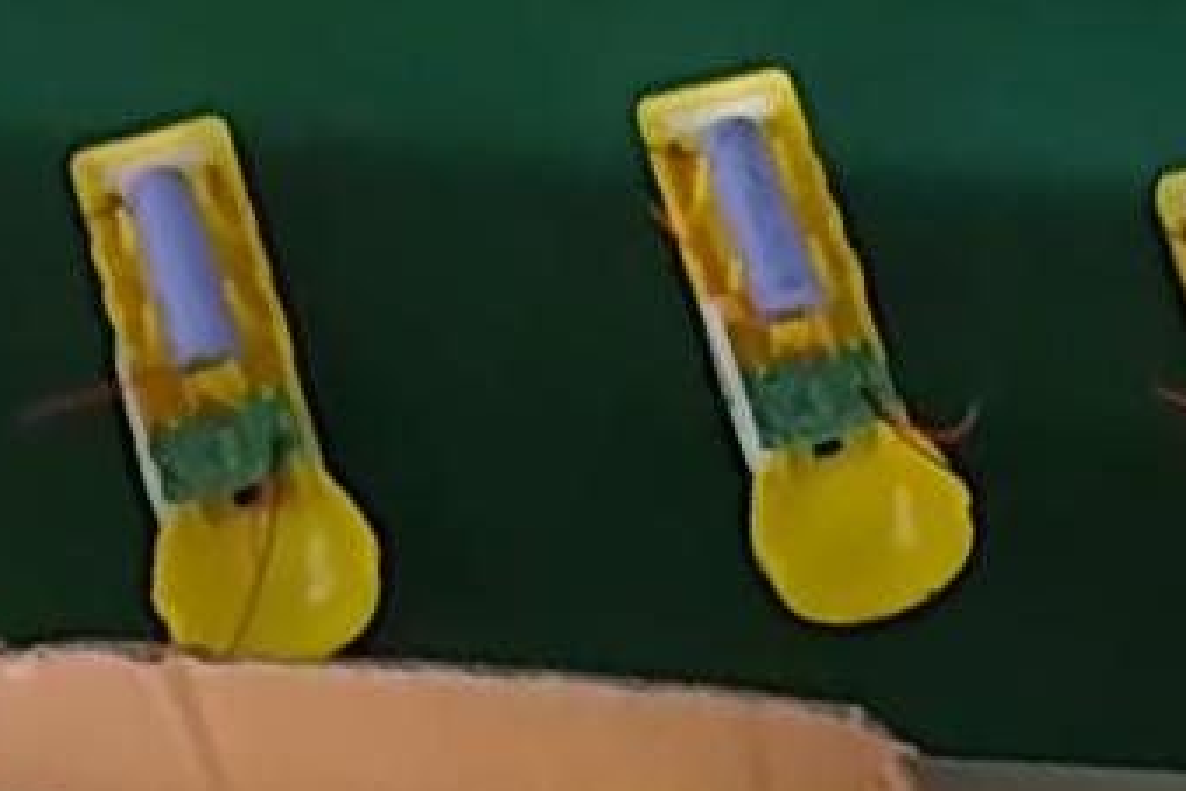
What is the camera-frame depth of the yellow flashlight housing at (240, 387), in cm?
61.4
